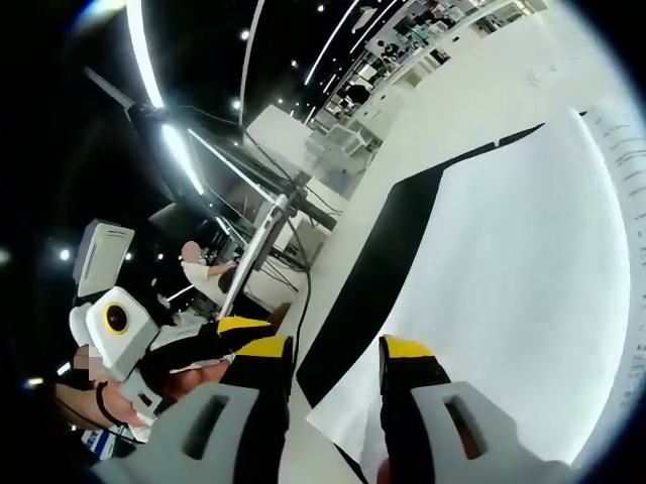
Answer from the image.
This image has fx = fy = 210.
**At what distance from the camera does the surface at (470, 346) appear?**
93 mm

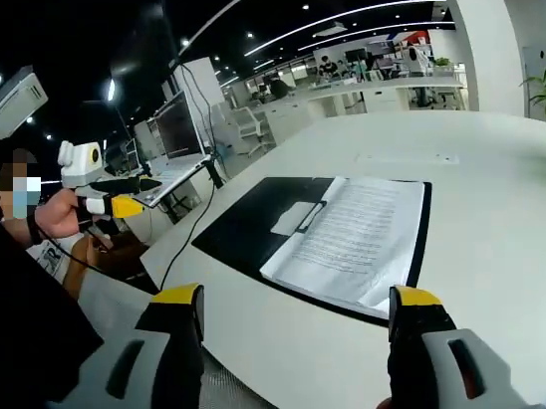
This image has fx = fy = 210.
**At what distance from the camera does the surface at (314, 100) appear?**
2614 mm

